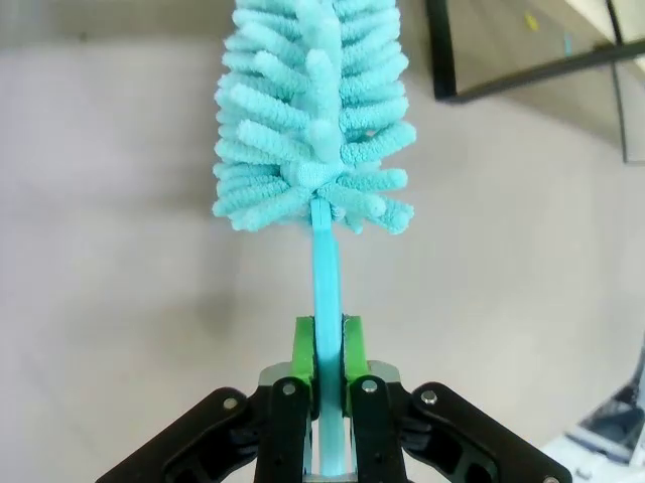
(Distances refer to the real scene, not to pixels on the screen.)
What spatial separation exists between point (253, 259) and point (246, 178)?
0.350 feet

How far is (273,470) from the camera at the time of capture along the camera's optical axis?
7.4 centimetres

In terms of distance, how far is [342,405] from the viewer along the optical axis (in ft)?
0.408

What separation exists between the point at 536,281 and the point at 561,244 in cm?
6.2

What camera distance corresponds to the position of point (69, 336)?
0.620 ft

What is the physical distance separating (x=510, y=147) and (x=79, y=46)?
36.5cm

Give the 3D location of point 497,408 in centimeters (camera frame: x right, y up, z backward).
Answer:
(18.7, -17.4, -33.7)

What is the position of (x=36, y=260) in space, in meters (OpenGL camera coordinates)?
(-0.179, -0.008, -0.178)

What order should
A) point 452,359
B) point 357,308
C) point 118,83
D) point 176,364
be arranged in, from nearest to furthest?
point 118,83
point 176,364
point 357,308
point 452,359

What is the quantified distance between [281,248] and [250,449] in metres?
0.153

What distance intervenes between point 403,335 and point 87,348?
231 mm

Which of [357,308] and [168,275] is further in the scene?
[357,308]

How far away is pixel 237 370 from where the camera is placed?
9.15 inches

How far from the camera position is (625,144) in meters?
0.427

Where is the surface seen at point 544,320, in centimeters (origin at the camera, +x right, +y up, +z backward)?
(24.8, -8.3, -35.3)

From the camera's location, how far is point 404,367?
0.927 feet

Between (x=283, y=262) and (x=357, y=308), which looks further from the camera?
(x=357, y=308)

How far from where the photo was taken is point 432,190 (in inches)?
10.91

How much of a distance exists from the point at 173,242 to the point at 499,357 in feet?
1.029

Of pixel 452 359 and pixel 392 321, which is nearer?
pixel 392 321

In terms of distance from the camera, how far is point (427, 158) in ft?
0.897

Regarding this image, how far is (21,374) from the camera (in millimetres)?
175

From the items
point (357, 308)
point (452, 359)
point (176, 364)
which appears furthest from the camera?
point (452, 359)
